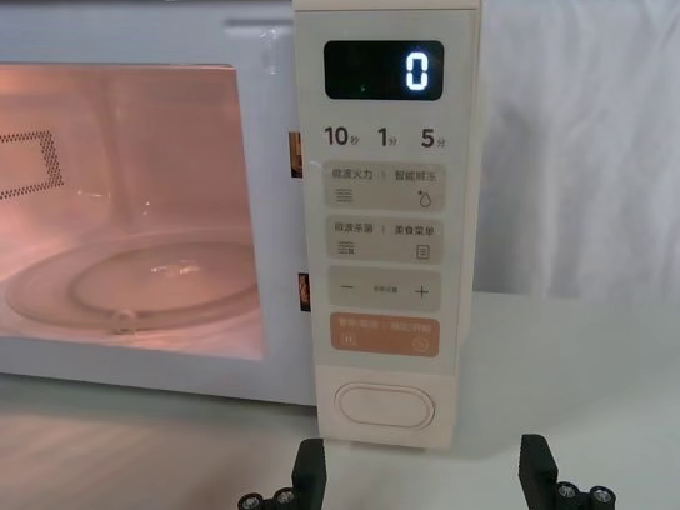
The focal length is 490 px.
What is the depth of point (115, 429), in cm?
31.9
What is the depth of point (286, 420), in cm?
33.1
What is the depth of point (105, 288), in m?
0.405
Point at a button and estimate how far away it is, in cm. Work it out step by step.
Location: (379, 404)
Opposite edges: (335, 400), (434, 410)
Apparent size = √((434 − 335)² + (410 − 400)²) = 100 px
True size ≈ 5.8 cm
Depth = focal length × true size / apparent size = 490 × 5.8 / 100 = 28.4 cm
